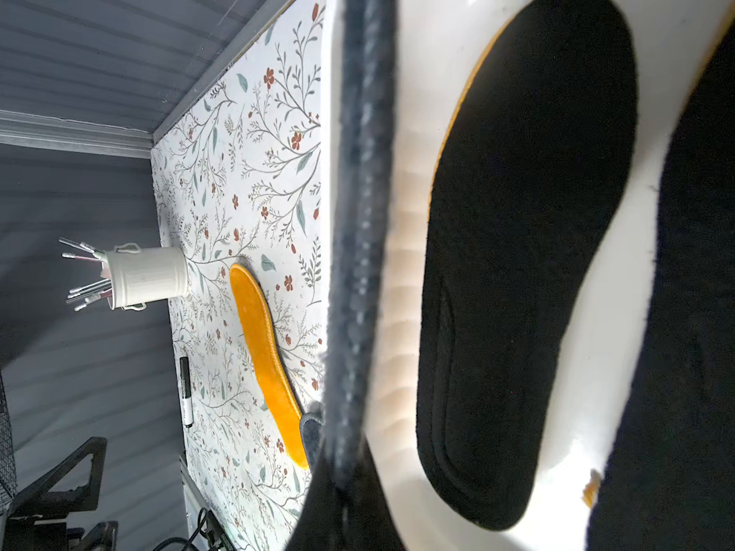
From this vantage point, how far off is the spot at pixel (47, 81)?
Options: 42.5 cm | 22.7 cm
42.5 cm
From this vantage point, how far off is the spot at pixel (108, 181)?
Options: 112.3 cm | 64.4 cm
64.4 cm
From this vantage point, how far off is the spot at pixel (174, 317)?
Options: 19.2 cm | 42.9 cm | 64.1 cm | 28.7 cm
64.1 cm
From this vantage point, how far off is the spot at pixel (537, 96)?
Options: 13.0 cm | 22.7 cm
13.0 cm
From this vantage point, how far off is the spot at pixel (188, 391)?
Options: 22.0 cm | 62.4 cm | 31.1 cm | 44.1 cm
62.4 cm
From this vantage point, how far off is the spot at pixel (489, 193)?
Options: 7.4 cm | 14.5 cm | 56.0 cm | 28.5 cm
14.5 cm
